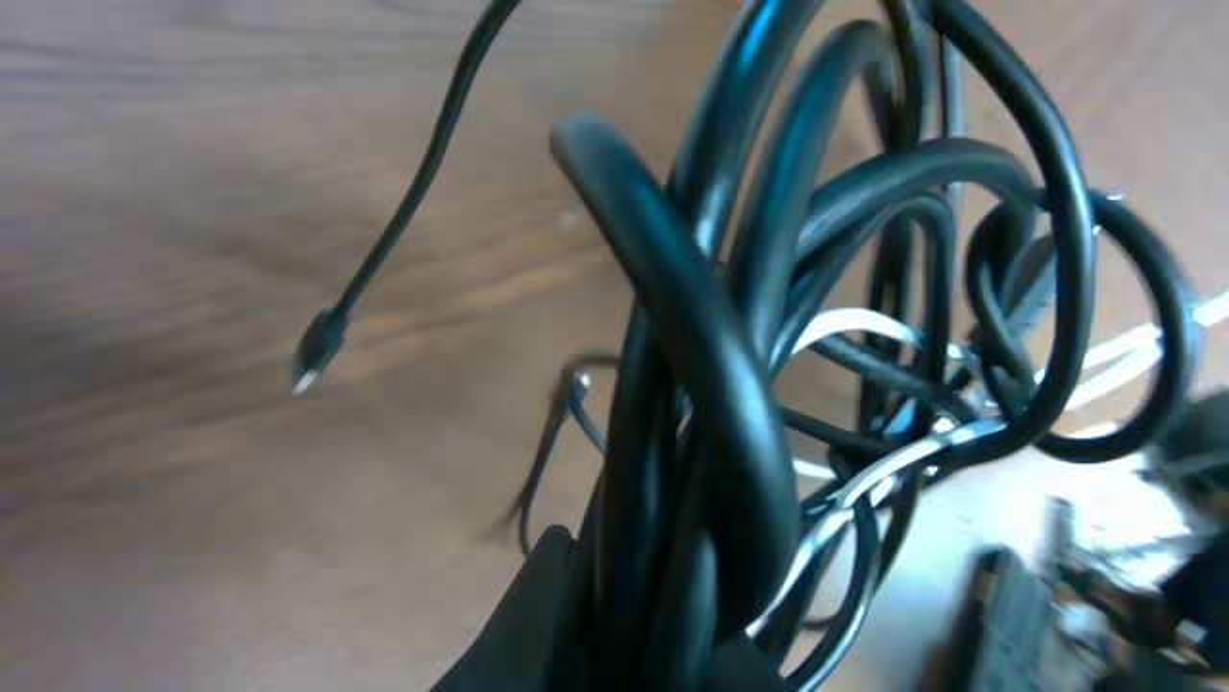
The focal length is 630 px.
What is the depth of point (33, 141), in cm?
28.5
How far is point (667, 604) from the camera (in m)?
0.06
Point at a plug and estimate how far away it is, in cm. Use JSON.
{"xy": [321, 339], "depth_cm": 31.5}
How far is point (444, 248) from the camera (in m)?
0.38
